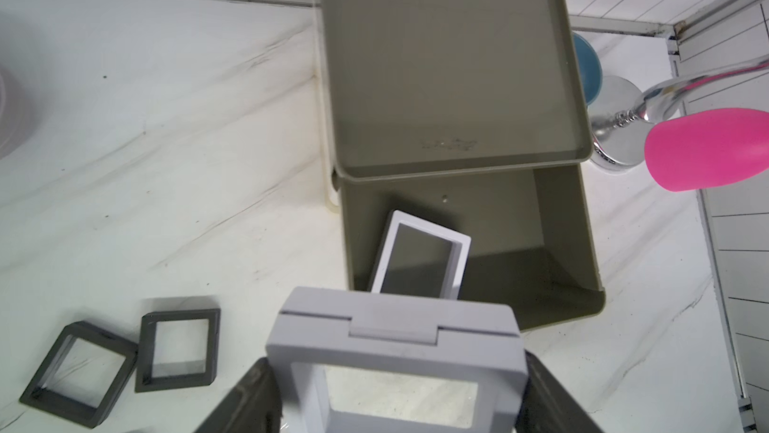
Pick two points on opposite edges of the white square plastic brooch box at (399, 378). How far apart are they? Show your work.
Physical size ≈ 6.3 cm
Opposite edges: (275, 378), (527, 378)
Size in pixels = 527 - 275 = 252 px
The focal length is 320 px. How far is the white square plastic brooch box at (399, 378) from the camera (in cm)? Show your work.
Depth = focal length * physical size / size in pixels = 320 * 6.3 / 252 = 8.0 cm
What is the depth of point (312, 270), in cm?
38.5
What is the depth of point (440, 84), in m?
0.224
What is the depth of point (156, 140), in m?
0.362
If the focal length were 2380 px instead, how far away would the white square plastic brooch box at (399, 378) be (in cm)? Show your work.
Depth = focal length * physical size / size in pixels = 2380 * 6.3 / 252 = 59.5 cm
